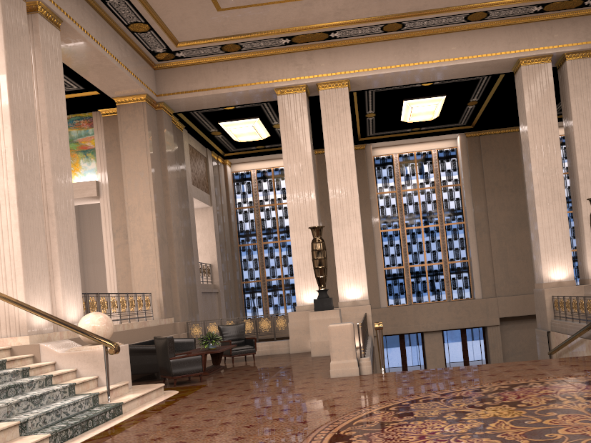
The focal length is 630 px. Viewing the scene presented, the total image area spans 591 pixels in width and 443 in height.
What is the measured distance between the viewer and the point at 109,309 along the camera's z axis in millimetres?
12126

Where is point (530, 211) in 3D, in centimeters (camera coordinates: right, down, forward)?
(565, -23, 1498)

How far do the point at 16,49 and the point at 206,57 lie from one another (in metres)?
6.35

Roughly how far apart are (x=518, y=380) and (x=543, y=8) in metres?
10.0

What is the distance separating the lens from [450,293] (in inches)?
852

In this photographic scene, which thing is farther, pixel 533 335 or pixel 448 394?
pixel 533 335

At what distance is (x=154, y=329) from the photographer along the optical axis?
13684 mm

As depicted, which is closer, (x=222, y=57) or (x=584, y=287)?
(x=584, y=287)

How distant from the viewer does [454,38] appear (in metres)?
15.0

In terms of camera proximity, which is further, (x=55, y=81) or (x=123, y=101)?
(x=123, y=101)

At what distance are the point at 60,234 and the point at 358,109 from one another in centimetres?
1042

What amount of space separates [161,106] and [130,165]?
1.81 m

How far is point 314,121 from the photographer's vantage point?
18.6 metres

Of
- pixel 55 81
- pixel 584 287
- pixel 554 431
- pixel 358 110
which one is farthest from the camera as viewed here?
pixel 358 110

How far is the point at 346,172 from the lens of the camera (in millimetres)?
15134

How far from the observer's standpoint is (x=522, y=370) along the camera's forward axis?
825 centimetres

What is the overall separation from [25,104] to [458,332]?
51.6ft

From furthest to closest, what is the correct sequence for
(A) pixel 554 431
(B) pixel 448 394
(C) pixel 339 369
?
(C) pixel 339 369, (B) pixel 448 394, (A) pixel 554 431

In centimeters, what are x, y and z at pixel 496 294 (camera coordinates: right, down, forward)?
(677, 246, 2081)

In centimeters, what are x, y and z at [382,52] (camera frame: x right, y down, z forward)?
(206, -395, 1517)

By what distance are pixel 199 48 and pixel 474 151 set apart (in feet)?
34.7

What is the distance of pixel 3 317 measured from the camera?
8.99 metres

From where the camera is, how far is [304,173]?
50.1 feet
